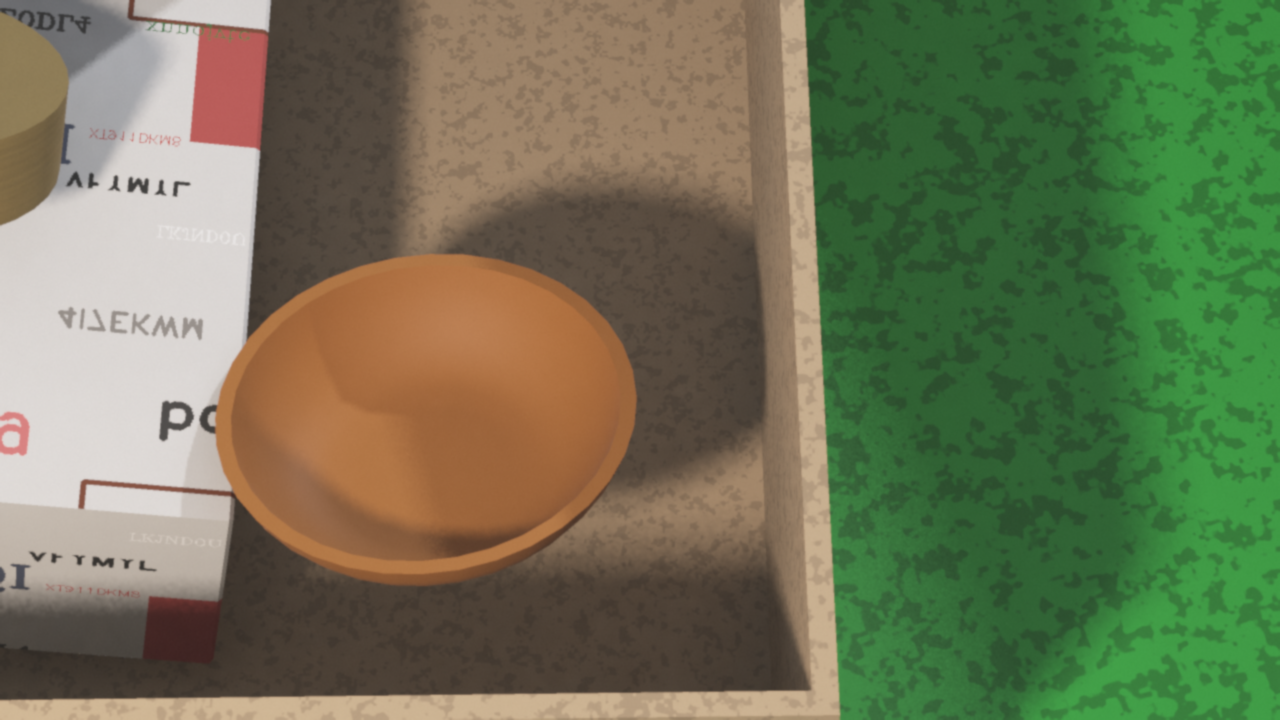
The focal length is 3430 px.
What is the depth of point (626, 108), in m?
0.773
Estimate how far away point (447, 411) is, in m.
0.668
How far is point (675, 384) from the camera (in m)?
0.736
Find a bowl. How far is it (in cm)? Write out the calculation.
Position in the image: (426, 418)
Edge pixels: (216, 443), (635, 396)
Size in the image = sqrt((635 - 216)^2 + (443 - 396)^2) = 422 px
Physical size ≈ 7.9 cm
Depth = focal length * physical size / size in the image = 3430 * 7.9 / 422 = 64.2 cm
